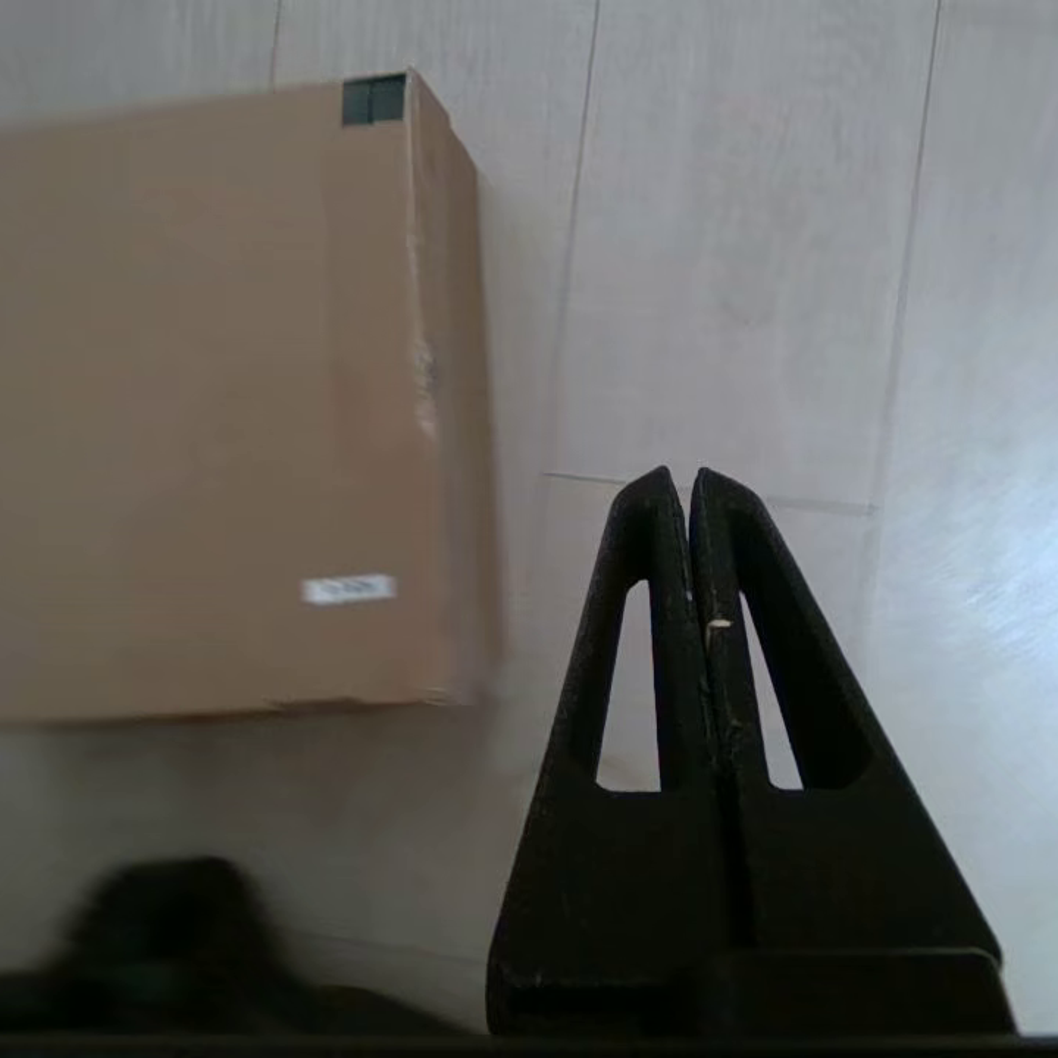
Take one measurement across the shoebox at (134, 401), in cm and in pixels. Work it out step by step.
Real size ≈ 32.4 cm
Opposite edges: (118, 117), (152, 715)
Size in pixels = √((152 − 118)² + (715 − 117)²) = 599 px
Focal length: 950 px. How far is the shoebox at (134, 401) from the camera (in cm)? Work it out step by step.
Distance = focal length × real size / size in pixels = 950 × 32.4 / 599 = 51.4 cm
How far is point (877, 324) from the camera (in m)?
0.632
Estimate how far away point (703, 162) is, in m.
0.633
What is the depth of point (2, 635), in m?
0.495
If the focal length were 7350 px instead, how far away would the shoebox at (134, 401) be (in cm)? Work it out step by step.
Distance = focal length × real size / size in pixels = 7350 × 32.4 / 599 = 397.6 cm
